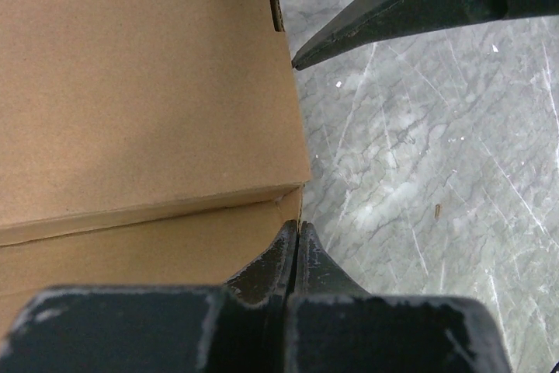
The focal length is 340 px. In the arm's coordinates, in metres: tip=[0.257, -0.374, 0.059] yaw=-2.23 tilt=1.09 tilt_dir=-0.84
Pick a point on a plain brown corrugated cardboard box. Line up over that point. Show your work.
Plain brown corrugated cardboard box: pixel (145, 126)
Going straight down, the gripper lands at: (280, 231)
Gap right in the image: about -0.062 m
Gap up in the image: about 0.031 m
Image right, in the arm's axes = (cos(yaw), sin(yaw)) = (cos(-2.23), sin(-2.23)) = (-0.612, -0.790)
Image up, in the arm's axes = (-sin(yaw), cos(yaw)) = (0.790, -0.612)
Move = gap right * image right + gap up * image up = -0.062 * (-0.612, -0.790) + 0.031 * (0.790, -0.612) = (0.062, 0.030) m
Target = tip + move = (0.257, -0.374) + (0.062, 0.030) = (0.319, -0.344) m
Length of the move = sqrt(0.062^2 + 0.030^2) = 0.069 m
Lined up already (within 0.02 m)? 0.069 >= 0.02, so no
